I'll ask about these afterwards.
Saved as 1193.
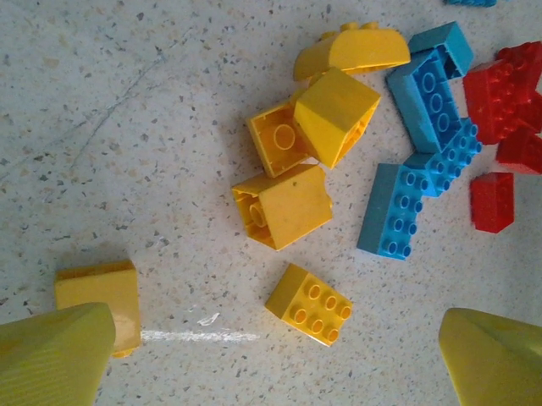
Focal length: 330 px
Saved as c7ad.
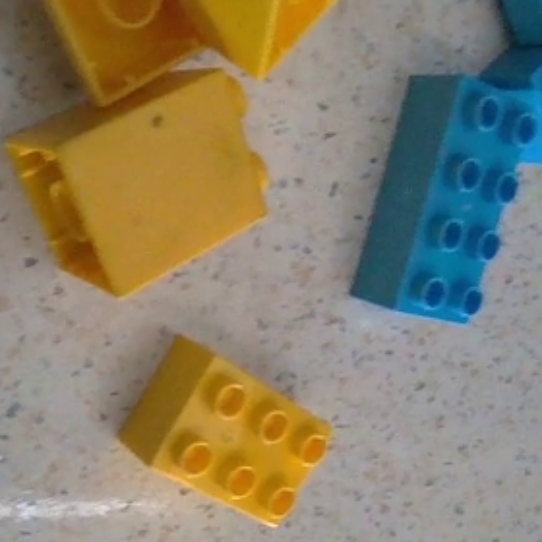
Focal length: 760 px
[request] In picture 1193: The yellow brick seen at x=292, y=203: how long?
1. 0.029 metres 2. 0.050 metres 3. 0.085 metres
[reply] 2
